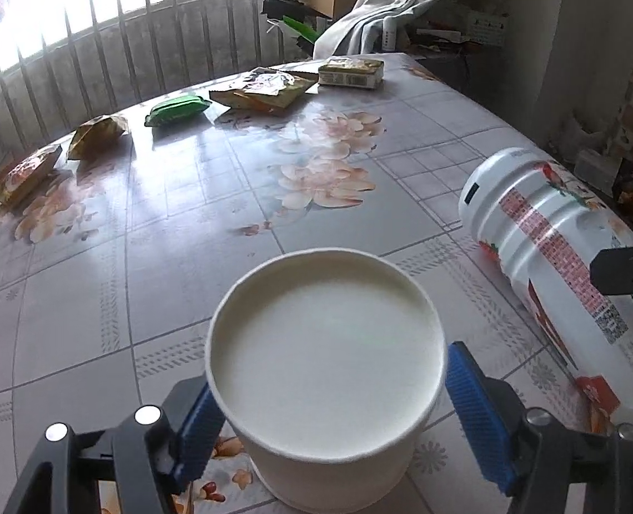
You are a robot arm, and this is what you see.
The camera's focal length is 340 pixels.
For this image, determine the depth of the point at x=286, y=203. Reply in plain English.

Roughly 231 millimetres from the viewpoint.

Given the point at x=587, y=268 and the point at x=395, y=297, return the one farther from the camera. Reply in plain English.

Farther: the point at x=587, y=268

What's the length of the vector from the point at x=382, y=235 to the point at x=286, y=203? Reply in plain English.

Just about 70 millimetres.

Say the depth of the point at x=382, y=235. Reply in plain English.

It's 207 millimetres away.

